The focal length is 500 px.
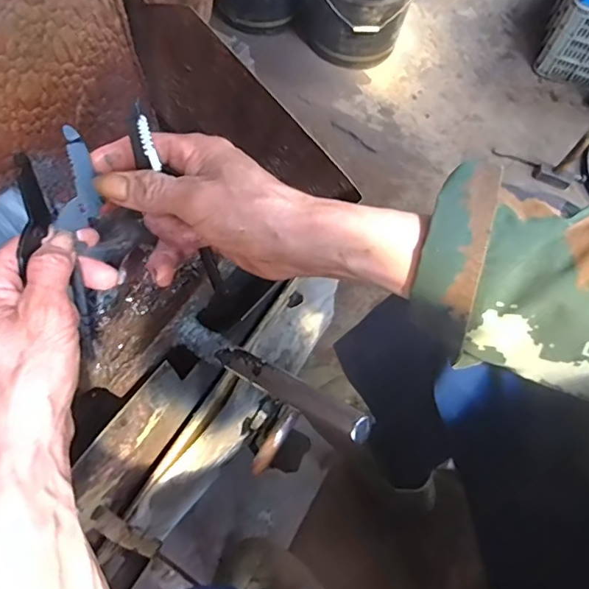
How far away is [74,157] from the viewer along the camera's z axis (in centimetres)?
29.0

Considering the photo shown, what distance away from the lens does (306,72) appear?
5.456ft

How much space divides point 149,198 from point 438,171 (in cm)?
139.4

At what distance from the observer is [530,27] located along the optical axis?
73.40 inches

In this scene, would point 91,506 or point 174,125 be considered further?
point 174,125

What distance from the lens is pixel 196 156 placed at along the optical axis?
0.290 m

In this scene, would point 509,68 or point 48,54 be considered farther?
point 509,68

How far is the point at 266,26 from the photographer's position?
67.06 inches

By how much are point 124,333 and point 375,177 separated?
1251 mm

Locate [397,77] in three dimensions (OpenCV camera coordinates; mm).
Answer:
(366, -776, 1715)

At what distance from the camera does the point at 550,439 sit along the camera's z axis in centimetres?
35.9

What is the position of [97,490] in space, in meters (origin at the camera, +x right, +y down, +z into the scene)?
(-0.153, 0.150, 0.400)

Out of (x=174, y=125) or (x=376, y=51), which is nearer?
(x=174, y=125)

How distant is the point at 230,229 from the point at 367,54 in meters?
1.604

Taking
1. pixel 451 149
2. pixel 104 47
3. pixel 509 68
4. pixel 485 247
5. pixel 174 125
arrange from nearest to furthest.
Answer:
pixel 485 247 < pixel 104 47 < pixel 174 125 < pixel 451 149 < pixel 509 68

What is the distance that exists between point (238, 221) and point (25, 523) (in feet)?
0.571

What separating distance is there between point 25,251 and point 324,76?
5.217ft

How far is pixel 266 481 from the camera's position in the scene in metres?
1.189

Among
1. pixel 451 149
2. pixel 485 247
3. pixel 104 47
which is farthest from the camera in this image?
pixel 451 149

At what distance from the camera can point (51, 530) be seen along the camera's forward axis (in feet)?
0.791

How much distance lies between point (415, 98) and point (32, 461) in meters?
1.703

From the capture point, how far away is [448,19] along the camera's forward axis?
6.023 feet

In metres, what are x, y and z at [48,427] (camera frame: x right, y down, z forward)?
(-0.120, 0.064, 0.249)
